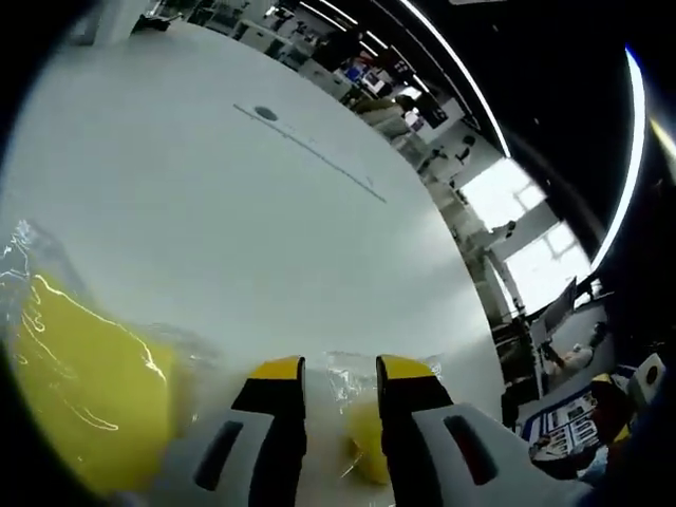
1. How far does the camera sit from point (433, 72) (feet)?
13.4 feet
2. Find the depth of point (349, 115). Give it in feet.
2.2 feet
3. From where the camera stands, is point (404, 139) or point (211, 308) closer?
point (211, 308)
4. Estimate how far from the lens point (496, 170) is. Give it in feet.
13.7 feet
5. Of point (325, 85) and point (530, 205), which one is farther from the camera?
point (530, 205)
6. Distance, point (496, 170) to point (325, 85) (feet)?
14.6 feet
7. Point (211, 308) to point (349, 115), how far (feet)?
2.6 feet
